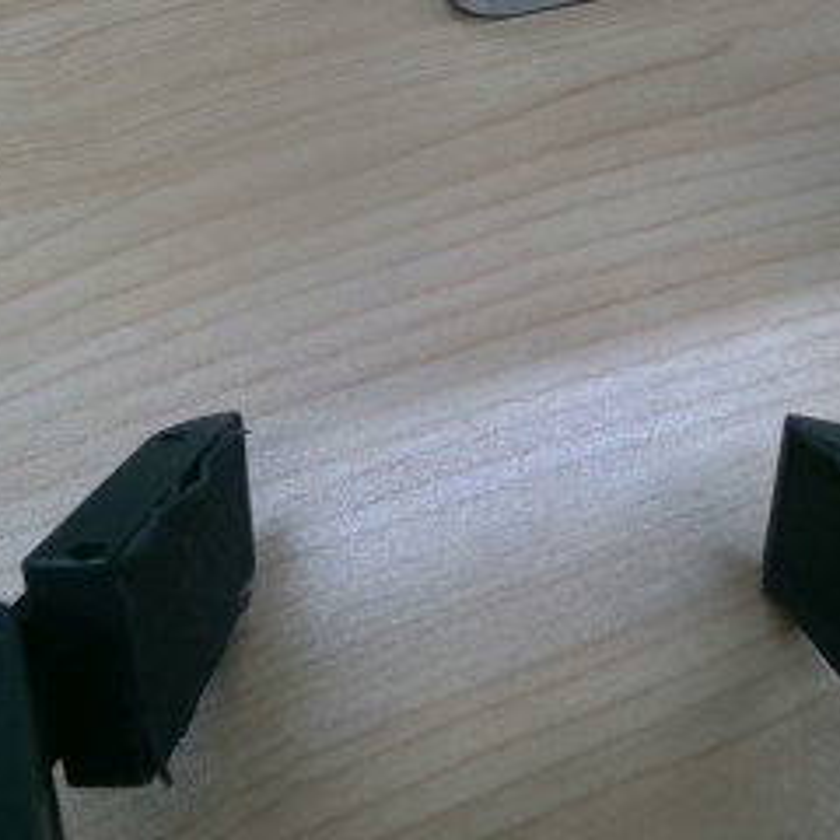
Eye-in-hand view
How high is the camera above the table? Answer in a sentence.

It's 10 cm up.

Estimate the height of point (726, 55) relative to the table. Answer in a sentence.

It's 0 cm up.

